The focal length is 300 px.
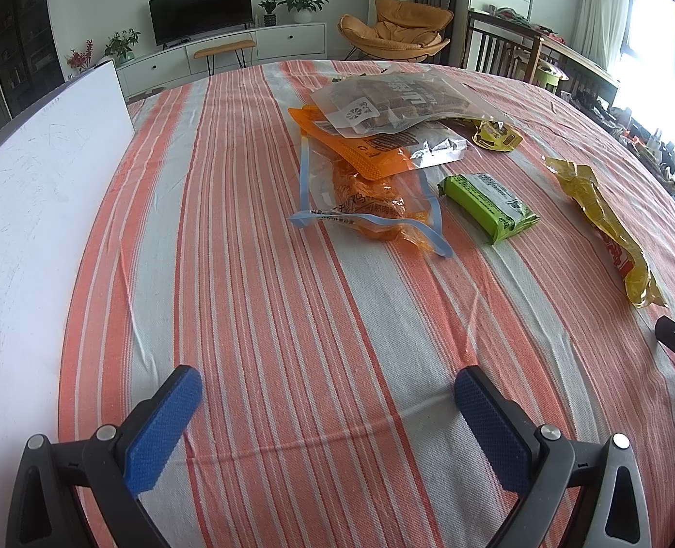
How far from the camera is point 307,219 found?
16.7 centimetres

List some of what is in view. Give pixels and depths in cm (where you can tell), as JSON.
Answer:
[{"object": "green packet", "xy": [492, 206], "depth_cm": 16.0}, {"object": "small yellow wrapper", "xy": [497, 136], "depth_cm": 25.0}, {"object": "table", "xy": [274, 318], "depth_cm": 12.9}, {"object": "white board", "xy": [7, 221]}, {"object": "orange packet", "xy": [361, 151], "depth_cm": 17.3}, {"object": "long yellow pouch", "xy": [608, 231]}]

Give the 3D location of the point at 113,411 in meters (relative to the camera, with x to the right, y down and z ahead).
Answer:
(-0.100, 0.062, 0.095)

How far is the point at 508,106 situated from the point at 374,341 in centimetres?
42.9

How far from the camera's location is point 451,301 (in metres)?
0.136

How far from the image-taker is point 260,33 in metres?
1.838

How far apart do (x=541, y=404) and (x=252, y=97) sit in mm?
382

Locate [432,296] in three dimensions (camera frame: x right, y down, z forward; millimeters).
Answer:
(46, 10, 138)

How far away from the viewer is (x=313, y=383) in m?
0.112

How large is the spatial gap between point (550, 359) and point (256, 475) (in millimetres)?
143

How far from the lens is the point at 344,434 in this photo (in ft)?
0.327

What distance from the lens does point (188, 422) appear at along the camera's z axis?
0.098 metres

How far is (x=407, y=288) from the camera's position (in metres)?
0.140

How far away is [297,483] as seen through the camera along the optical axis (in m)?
0.087

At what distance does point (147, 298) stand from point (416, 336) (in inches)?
5.29

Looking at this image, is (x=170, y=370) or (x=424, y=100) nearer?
(x=170, y=370)

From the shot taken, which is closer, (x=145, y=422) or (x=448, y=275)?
(x=145, y=422)
